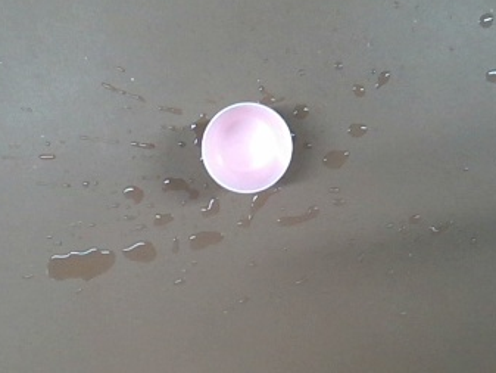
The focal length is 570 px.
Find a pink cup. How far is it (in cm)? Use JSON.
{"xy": [248, 137], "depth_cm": 50.2}
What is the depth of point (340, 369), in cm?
62.5
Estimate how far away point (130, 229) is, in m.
0.594
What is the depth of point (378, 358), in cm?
62.0
